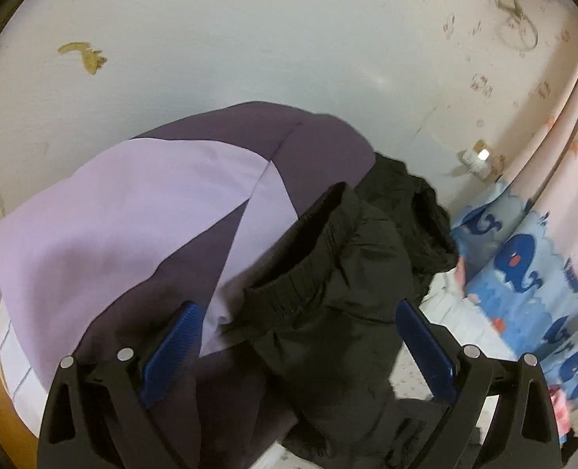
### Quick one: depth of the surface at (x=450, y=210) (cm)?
The camera is 89.0 centimetres from the surface at (x=450, y=210).

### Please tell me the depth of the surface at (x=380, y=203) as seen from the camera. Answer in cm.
About 48.3 centimetres from the camera.

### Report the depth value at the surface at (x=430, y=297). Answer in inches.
25.2 inches from the camera.

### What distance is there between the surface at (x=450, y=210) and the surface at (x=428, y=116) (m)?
Close to 0.421 metres.

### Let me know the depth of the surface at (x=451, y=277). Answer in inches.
It's 29.3 inches away.

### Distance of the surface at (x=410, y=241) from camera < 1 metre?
Yes.

